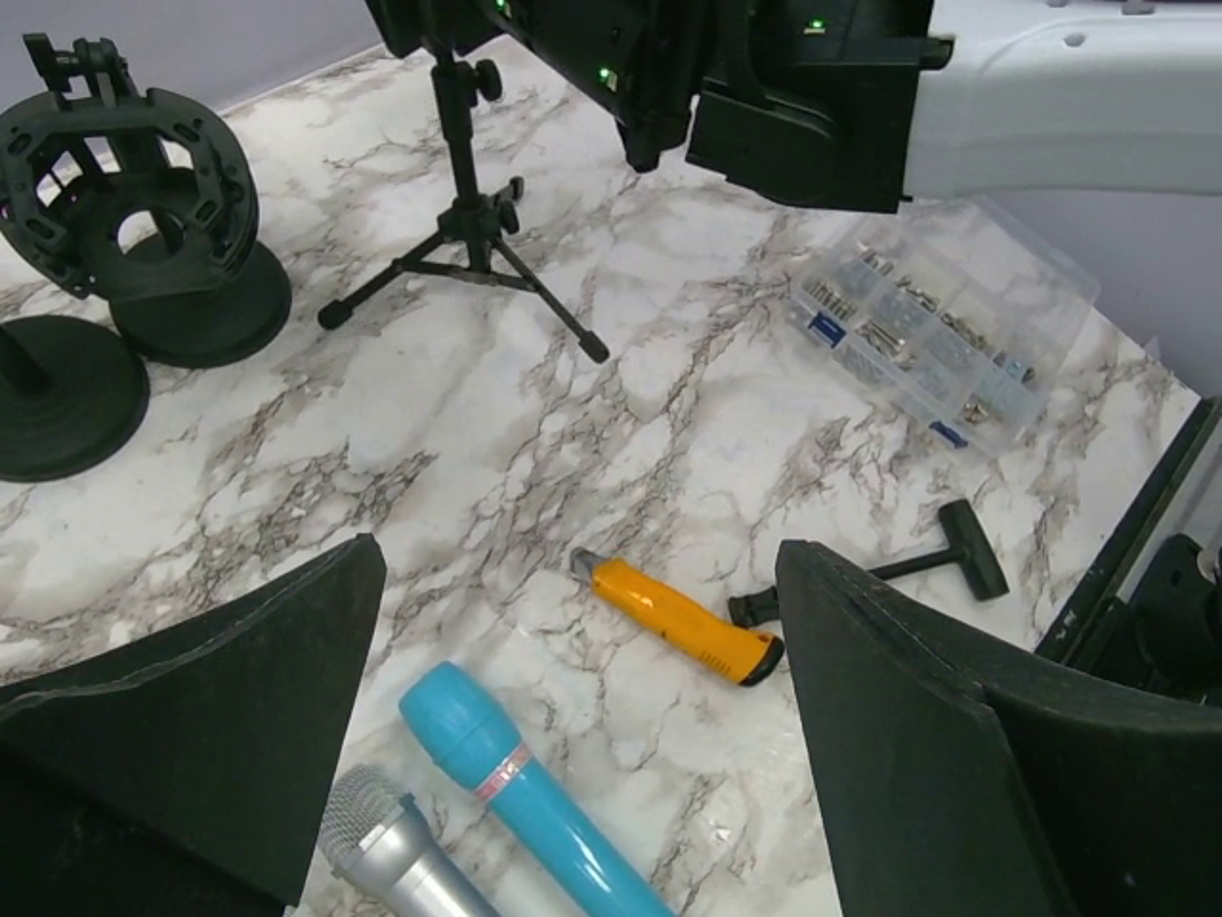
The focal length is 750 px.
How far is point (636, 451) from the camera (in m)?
0.522
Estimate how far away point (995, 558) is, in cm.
52.3
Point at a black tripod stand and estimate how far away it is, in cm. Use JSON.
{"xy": [451, 85], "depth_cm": 38.2}
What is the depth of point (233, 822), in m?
0.091
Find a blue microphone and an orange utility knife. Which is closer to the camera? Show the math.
Blue microphone: pixel (461, 725), depth ≈ 38.5 cm
Orange utility knife: pixel (745, 658), depth ≈ 45.1 cm
Comparison: 38.5 < 45.1
Closer: blue microphone
